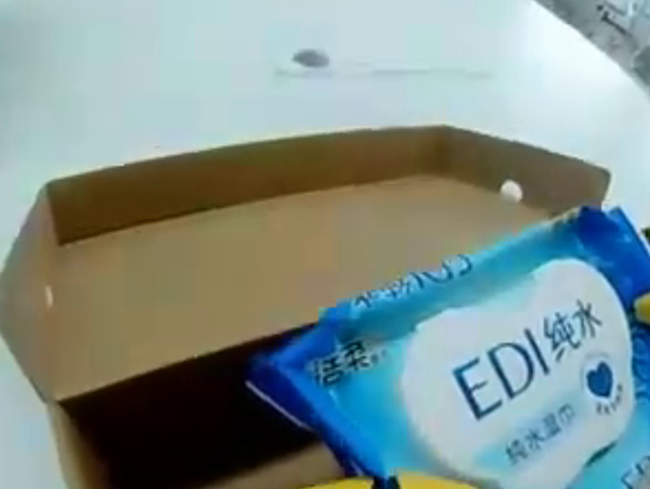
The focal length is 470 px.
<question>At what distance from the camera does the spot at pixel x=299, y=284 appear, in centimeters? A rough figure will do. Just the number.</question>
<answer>20</answer>
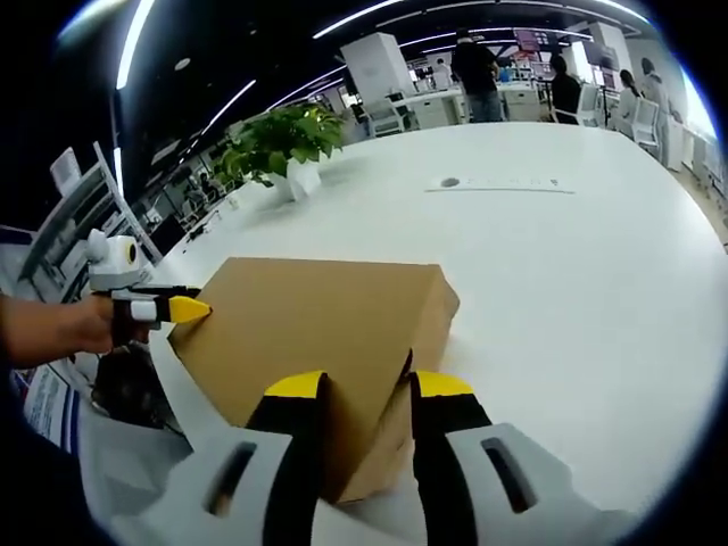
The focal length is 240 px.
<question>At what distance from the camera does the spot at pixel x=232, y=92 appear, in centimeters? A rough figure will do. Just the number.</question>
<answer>376</answer>
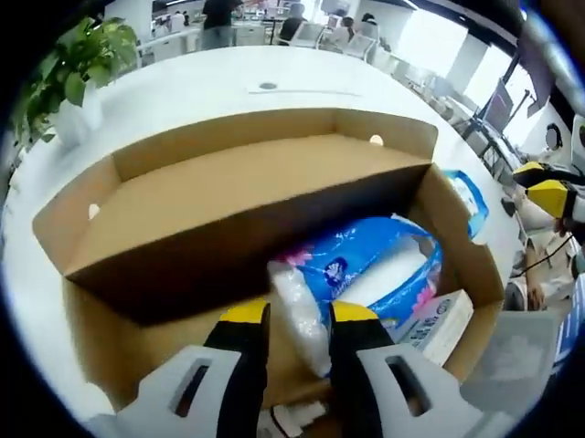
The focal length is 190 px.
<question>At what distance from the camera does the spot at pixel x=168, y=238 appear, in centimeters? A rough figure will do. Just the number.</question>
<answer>7</answer>
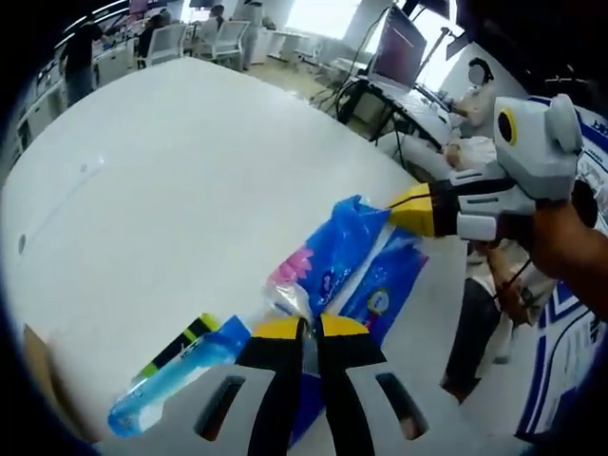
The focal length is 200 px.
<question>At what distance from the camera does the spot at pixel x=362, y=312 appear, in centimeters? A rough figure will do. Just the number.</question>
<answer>11</answer>
